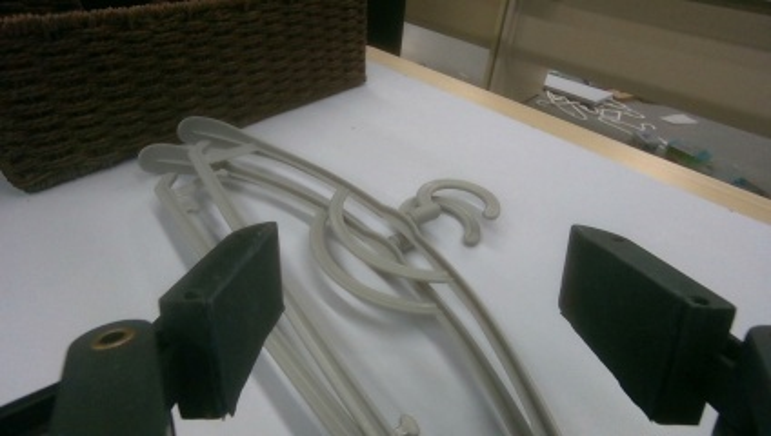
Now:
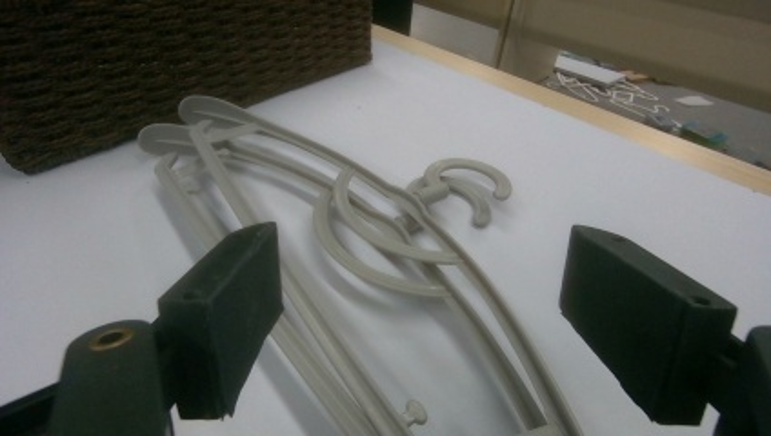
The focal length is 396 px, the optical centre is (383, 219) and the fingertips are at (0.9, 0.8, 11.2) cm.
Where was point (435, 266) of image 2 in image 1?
[427, 284]
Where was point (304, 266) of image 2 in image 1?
[301, 284]
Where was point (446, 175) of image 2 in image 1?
[437, 195]
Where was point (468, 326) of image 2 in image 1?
[458, 342]
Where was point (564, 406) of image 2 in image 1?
[549, 420]
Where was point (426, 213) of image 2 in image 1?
[418, 233]
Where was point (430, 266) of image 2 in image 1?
[422, 284]
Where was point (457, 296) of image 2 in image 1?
[448, 313]
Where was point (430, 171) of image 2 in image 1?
[422, 191]
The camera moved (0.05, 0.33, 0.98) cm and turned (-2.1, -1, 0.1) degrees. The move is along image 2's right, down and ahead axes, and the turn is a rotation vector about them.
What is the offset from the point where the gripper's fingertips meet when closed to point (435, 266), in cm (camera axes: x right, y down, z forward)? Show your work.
Same point in image 1: (427, 284)
Lens distortion: small
Corrected for the turn = (427, 284) rotated by (2.1, 1, -0.1) degrees = (434, 269)
Parallax in y = 269 - 266 = 3 px, too small to triangulate
Depth ≈ 23.8 cm
Right of the camera = (x - centre x) · depth / focal length = (435 - 383) · 23.8 / 396 = 3.1 cm
Down from the camera = (y - centre y) · depth / focal length = (266 - 219) · 23.8 / 396 = 2.8 cm
From the fingertips = (right, down, depth) - fingertips = (3.1, 2.8, 23.8) - (0.9, 0.8, 11.2) = (2.2, 2.0, 12.6) cm
Between the fingers? no
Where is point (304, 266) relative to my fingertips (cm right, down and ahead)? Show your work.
Same point in image 1: (301, 284)
Lens distortion: small
Corrected for the turn = (301, 284) rotated by (2.1, 1, -0.1) degrees = (309, 269)
Parallax in x = 309 - 304 = 5 px, too small to triangulate
Depth ≈ 25.1 cm
Right of the camera = (x - centre x) · depth / focal length = (304 - 383) · 25.1 / 396 = -5.0 cm
Down from the camera = (y - centre y) · depth / focal length = (266 - 219) · 25.1 / 396 = 3.0 cm
From the fingertips = (right, down, depth) - fingertips = (-5.0, 3.0, 25.1) - (0.9, 0.8, 11.2) = (-5.9, 2.2, 13.9) cm
Between the fingers? no
